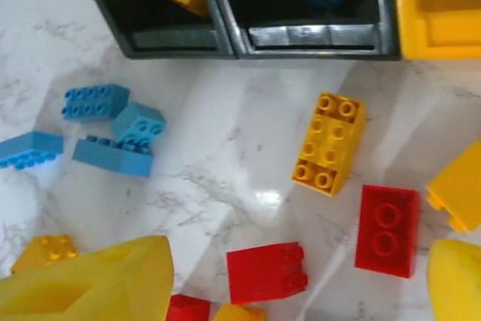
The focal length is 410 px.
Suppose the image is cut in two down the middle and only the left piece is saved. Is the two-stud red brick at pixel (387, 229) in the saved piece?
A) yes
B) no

B

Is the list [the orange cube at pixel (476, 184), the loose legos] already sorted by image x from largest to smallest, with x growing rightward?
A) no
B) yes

B

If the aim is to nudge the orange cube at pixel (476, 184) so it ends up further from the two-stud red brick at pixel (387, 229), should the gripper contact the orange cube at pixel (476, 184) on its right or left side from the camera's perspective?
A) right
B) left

B

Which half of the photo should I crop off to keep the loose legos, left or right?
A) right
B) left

A

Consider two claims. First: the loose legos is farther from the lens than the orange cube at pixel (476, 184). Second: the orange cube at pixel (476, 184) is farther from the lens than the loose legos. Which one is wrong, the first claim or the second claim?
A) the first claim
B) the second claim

B

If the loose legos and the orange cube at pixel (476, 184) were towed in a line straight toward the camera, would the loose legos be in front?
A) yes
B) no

B

